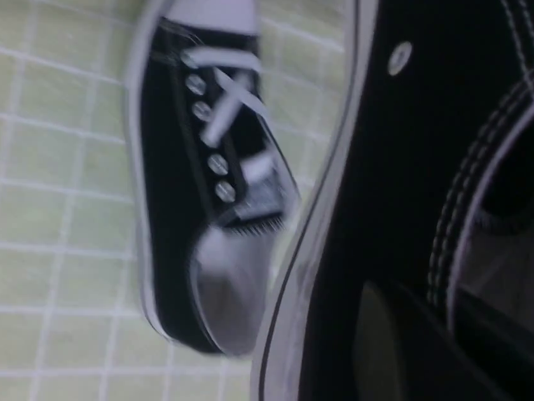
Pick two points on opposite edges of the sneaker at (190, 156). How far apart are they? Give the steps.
True size ≈ 9.4 cm
Edge pixels: (131, 162), (279, 149)
Size in the image = √((279 − 131)² + (162 − 149)²) = 149 px
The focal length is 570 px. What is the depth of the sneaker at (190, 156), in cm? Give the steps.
Distance = focal length × true size / size in the image = 570 × 9.4 / 149 = 36.0 cm
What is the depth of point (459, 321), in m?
0.10
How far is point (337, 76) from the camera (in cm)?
48.4
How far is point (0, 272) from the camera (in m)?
0.36
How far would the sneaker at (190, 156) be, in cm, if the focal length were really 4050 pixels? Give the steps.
Distance = focal length × true size / size in the image = 4050 × 9.4 / 149 = 255.5 cm
